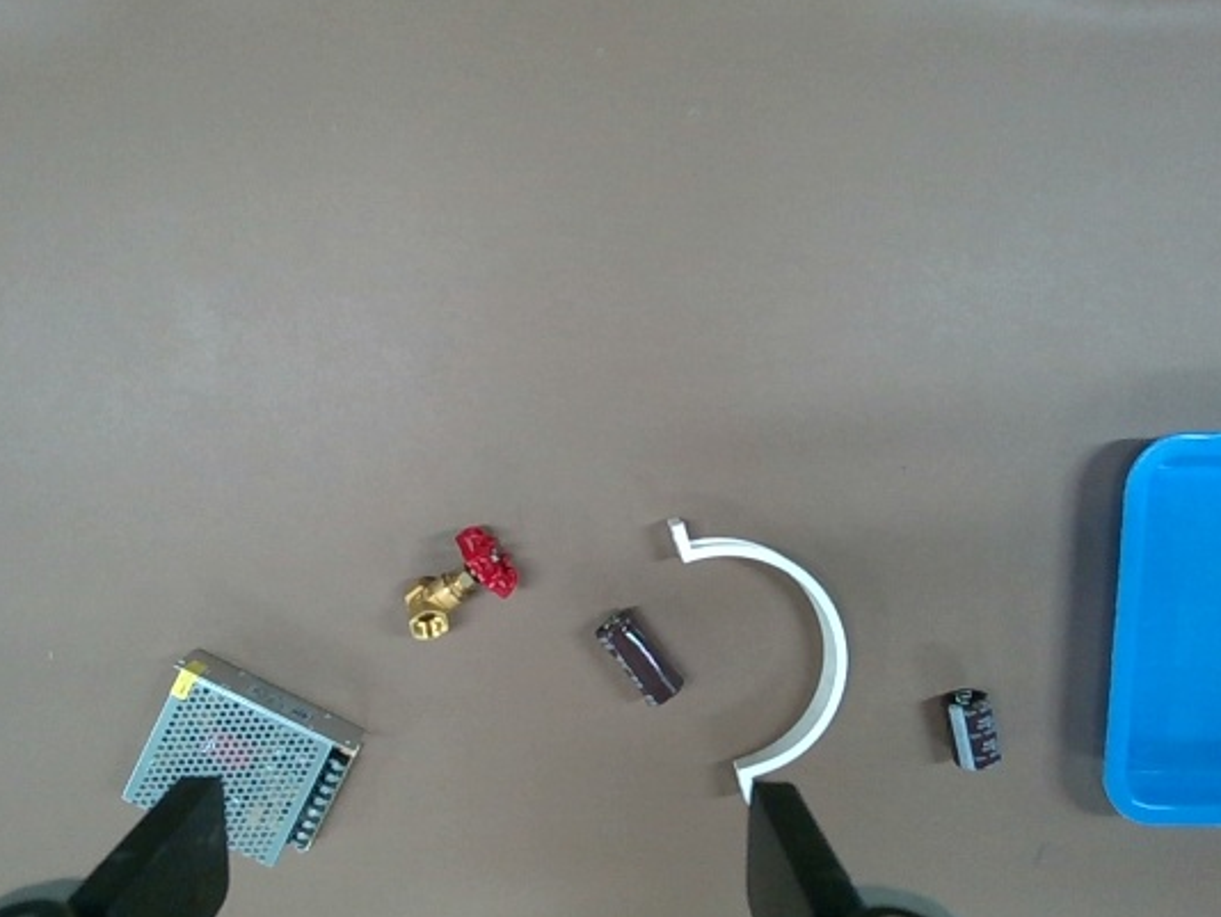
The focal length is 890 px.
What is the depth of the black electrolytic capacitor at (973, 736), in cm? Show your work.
Physical size ≈ 5.4 cm
Edges: (962, 688), (981, 768)
Size in the image = sqrt((981 - 962)^2 + (768 - 688)^2) = 82 px
Distance from the camera = focal length * physical size / size in the image = 890 * 5.4 / 82 = 58.6 cm
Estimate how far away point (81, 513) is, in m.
0.590
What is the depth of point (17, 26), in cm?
55.5
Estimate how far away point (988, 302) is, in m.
0.582
